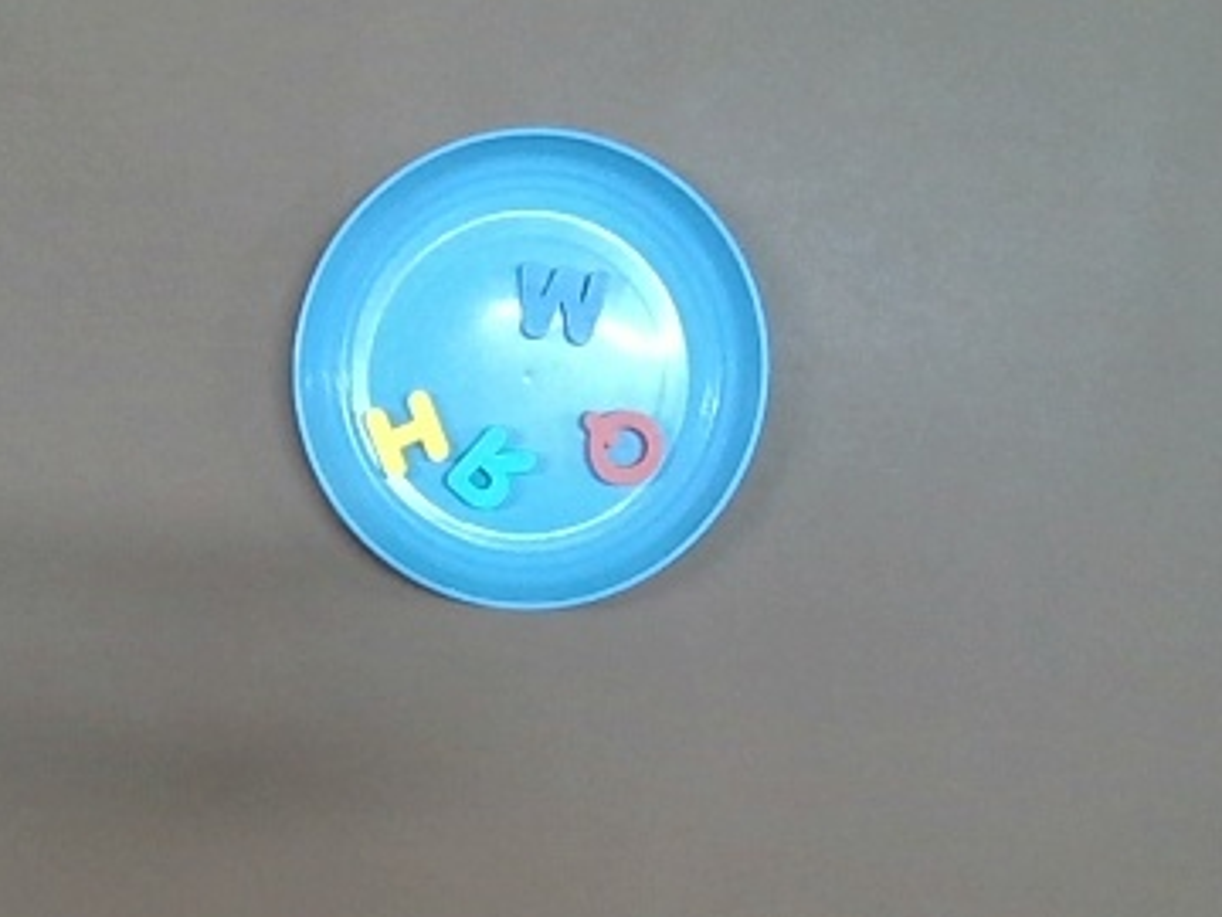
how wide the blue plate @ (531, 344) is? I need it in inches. Around 7.8 inches.
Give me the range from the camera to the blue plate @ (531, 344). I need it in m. Around 0.565 metres.
